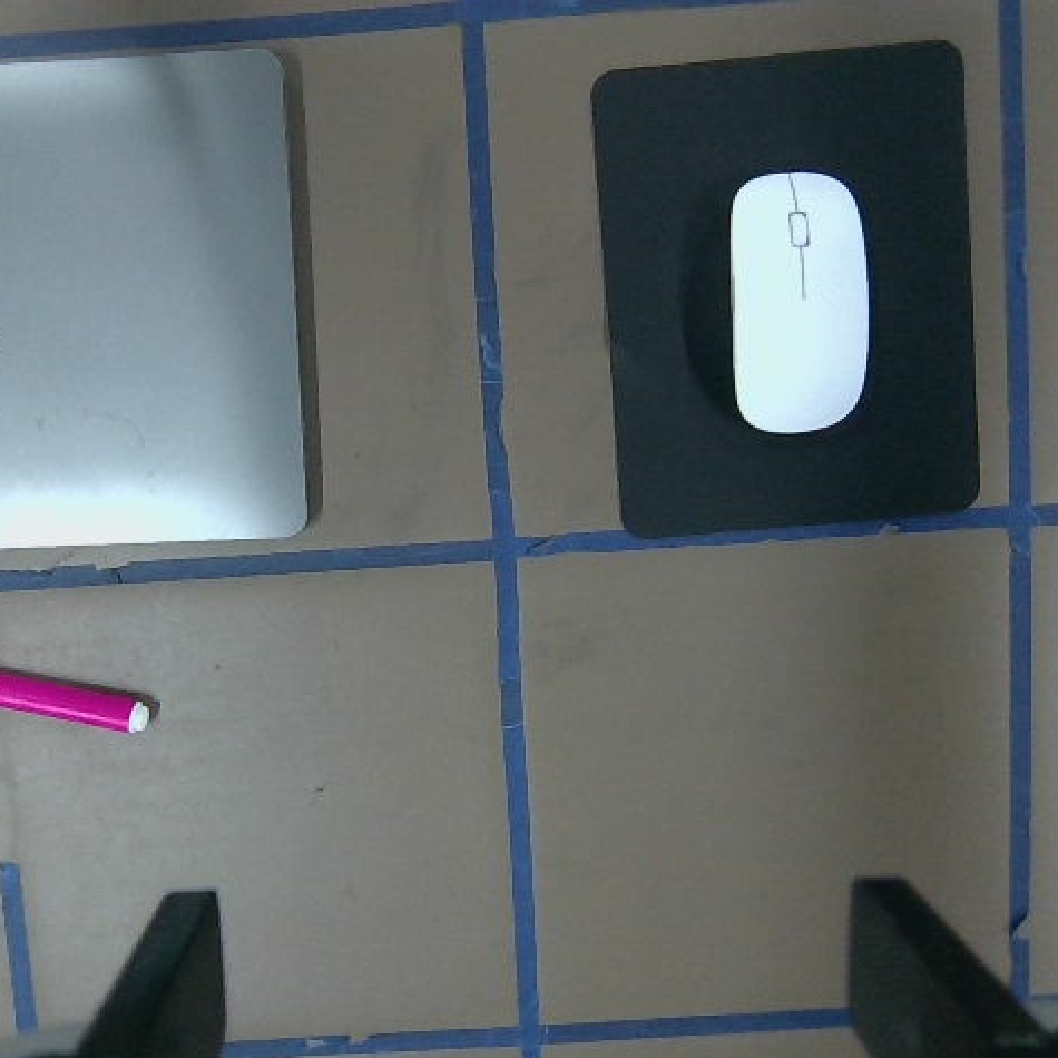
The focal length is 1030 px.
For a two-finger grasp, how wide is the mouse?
0.059 m
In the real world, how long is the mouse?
0.114 m
